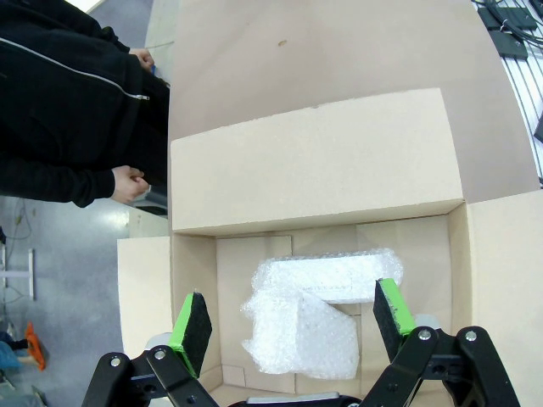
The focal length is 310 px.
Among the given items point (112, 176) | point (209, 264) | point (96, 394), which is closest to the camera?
point (96, 394)

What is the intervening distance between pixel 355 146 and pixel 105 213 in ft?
6.47

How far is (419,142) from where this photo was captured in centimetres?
28.1

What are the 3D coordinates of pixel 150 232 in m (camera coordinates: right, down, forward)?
(-0.691, 0.147, 1.682)

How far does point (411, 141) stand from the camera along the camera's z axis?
284mm

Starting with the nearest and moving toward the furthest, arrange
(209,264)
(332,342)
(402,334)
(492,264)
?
(402,334) → (492,264) → (332,342) → (209,264)

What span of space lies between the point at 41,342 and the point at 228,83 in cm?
299.7

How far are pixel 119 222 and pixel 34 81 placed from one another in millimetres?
1519

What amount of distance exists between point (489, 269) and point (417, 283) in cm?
12.0

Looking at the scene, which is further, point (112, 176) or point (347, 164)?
point (112, 176)

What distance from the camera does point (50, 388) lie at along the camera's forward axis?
202.2 centimetres

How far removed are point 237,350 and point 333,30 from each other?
21.28 inches

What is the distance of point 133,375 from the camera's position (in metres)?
0.09

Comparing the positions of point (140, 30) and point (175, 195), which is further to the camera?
point (140, 30)

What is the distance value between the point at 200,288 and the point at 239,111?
289mm

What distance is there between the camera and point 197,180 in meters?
0.37

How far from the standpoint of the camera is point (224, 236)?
462 millimetres

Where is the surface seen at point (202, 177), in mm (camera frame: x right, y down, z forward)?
(-83, -36, 370)

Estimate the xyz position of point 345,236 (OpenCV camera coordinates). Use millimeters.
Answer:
(100, 39, 399)

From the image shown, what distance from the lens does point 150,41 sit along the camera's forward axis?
6.350 ft

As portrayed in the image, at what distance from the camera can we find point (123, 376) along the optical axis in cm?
8.1

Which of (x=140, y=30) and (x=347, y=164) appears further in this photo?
(x=140, y=30)

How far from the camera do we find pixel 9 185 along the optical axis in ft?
1.41
